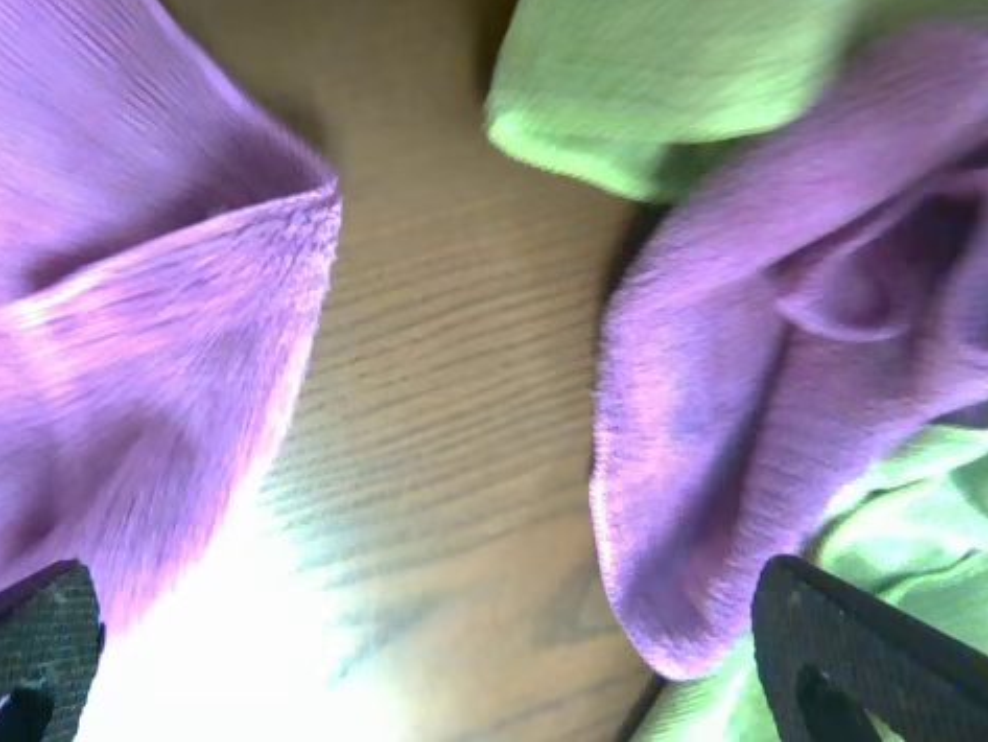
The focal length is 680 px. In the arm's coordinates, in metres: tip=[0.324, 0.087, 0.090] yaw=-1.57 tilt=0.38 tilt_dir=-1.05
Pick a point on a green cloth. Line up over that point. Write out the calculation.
Green cloth: at (976, 492)
Where the gripper would land: (296, 402)
Gap right in the picture: about 0.231 m
Gap up in the picture: about -0.043 m
Picture right, in the arm's axes = (cos(yaw), sin(yaw)) = (cos(-1.57), sin(-1.57)) = (0.001, -1.000)
Picture up, in the arm's axes = (-sin(yaw), cos(yaw)) = (1.000, 0.001)
Move = gap right * picture right + gap up * picture up = 0.231 * (0.001, -1.000) + (-0.043) * (1.000, 0.001) = (-0.043, -0.231) m
New position = tip + move = (0.324, 0.087) + (-0.043, -0.231) = (0.281, -0.144) m
Length of the move = sqrt((-0.043)^2 + (-0.231)^2) = 0.235 m
Lined up already (within 0.02 m)? 0.235 >= 0.02, so no
